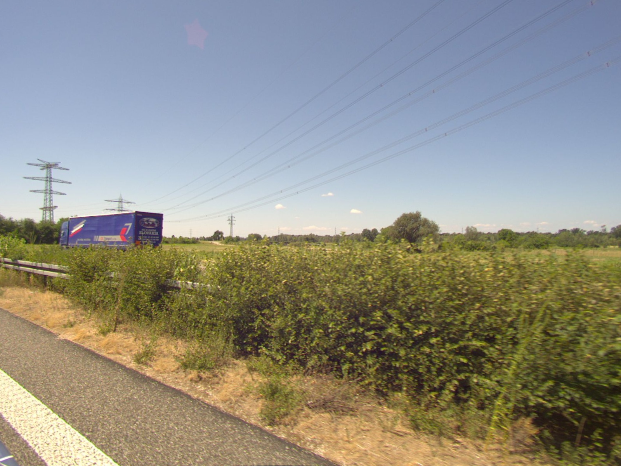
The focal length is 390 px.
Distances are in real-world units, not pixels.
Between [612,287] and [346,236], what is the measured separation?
7.38 feet

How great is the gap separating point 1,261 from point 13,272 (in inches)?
43.3

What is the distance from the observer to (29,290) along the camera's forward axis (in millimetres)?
10407

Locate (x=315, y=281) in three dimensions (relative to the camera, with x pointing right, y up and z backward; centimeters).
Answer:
(20, -204, -1693)

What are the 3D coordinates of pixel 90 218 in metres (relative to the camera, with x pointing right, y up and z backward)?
(-21.04, 1.36, -35.43)

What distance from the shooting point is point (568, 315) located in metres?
2.96

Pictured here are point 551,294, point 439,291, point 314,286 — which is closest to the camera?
point 551,294

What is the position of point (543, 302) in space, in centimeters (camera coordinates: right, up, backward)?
(167, -48, -293)

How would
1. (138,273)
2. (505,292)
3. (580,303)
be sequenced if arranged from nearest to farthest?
(580,303) → (505,292) → (138,273)

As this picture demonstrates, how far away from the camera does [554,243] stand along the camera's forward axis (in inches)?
143

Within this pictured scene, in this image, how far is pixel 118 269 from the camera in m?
7.51

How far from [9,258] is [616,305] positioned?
14.3m

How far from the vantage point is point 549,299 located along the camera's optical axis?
2.87 m

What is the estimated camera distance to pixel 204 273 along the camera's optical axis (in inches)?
256

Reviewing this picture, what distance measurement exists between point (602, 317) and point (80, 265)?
857 centimetres

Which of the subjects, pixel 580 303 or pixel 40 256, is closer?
pixel 580 303

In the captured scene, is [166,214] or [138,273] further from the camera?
[166,214]

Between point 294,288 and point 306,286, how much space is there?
1144 millimetres

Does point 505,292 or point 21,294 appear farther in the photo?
point 21,294

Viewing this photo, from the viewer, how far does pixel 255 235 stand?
500 centimetres

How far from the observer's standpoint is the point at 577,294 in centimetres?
287

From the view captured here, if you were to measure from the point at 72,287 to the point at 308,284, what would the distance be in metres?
8.00

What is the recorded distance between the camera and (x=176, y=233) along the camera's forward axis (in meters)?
30.9
